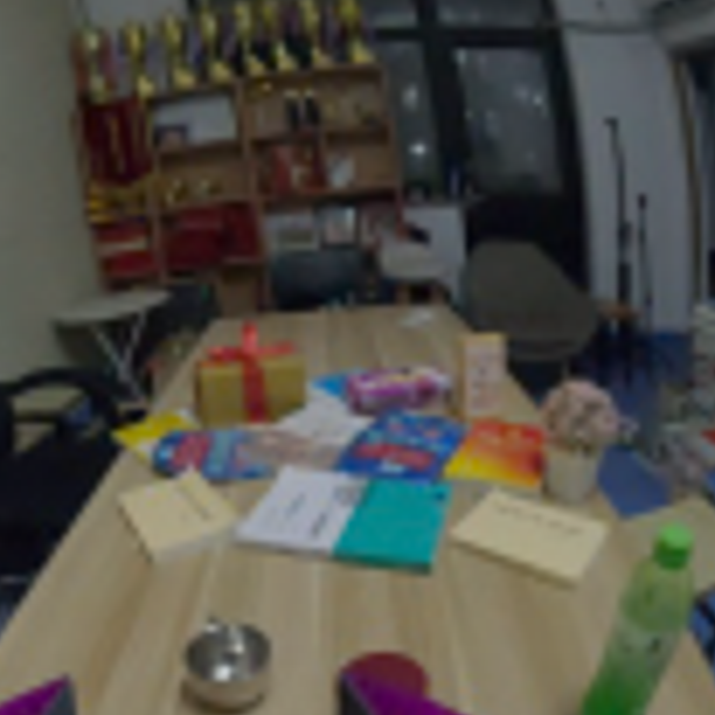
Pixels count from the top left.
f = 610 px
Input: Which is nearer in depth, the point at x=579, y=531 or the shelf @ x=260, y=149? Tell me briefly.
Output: The point at x=579, y=531 sits closer.
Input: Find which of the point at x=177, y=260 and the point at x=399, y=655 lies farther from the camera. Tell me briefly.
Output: The farther one is the point at x=177, y=260.
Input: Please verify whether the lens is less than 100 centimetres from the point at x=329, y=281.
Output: no
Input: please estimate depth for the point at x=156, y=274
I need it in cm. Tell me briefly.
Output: Roughly 325 centimetres.
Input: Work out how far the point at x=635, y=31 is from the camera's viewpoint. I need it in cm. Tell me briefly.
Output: It's 307 centimetres away.
